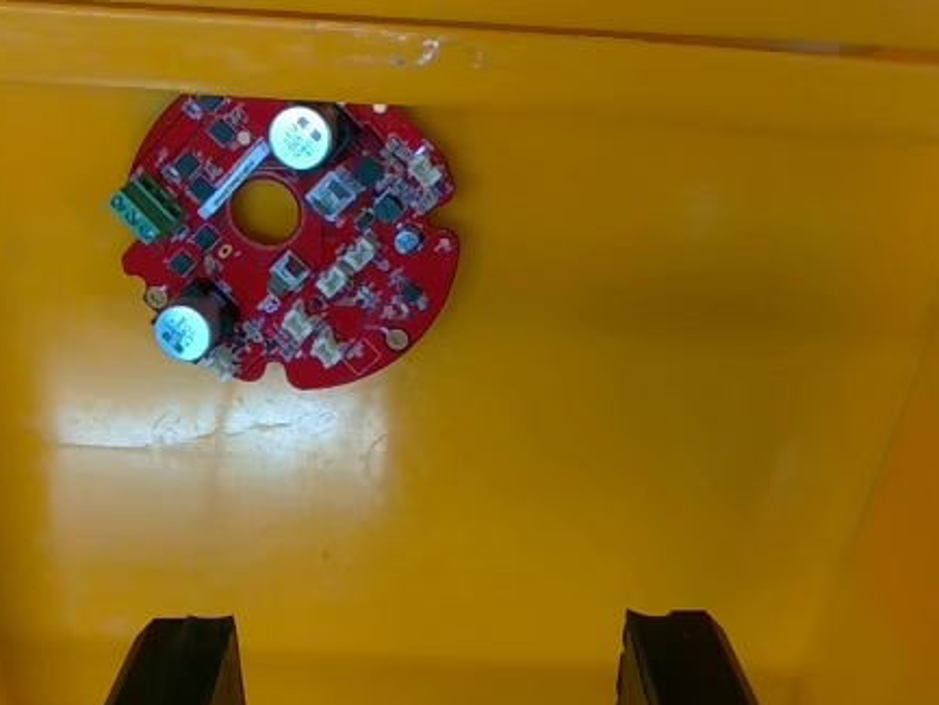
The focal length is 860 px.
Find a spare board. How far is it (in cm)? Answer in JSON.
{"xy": [296, 239], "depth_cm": 23.1}
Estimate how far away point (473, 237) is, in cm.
24.1
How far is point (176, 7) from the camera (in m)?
0.153
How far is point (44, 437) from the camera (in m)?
0.273
